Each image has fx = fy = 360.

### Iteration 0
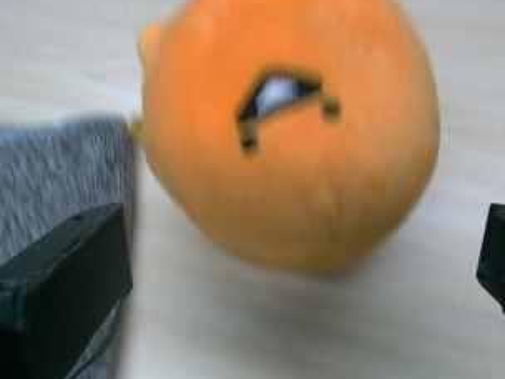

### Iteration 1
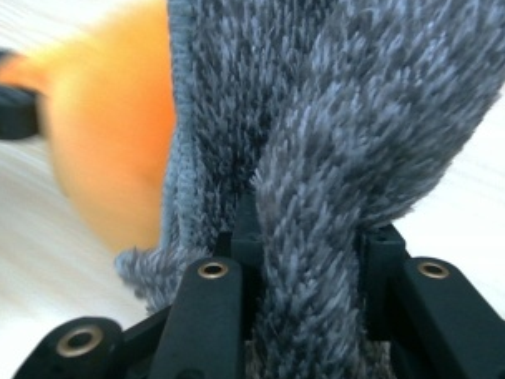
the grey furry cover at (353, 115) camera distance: 0.066 meters
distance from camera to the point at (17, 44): 0.309 meters
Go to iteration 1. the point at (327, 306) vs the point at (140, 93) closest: the point at (327, 306)
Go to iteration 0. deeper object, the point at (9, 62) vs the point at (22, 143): the point at (9, 62)
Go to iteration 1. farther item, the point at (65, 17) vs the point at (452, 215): the point at (65, 17)
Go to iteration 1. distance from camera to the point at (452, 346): 0.050 meters
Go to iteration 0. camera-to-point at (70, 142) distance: 0.235 meters
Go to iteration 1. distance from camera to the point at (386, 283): 0.077 meters
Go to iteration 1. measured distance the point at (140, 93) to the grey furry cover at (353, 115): 0.068 meters
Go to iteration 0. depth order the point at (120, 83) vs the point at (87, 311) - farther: the point at (120, 83)
